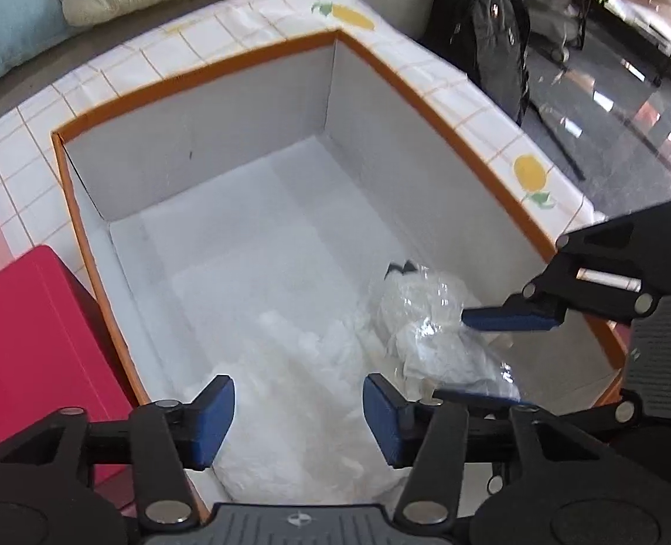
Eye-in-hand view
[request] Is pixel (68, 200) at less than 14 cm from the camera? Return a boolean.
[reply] false
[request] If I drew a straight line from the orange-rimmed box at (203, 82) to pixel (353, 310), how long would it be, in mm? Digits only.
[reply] 186
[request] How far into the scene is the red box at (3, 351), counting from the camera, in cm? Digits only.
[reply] 15.1
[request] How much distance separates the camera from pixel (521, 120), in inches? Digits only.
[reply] 38.5
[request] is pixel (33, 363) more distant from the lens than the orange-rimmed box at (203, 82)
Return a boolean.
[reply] false
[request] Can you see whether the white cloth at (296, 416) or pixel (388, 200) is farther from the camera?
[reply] pixel (388, 200)
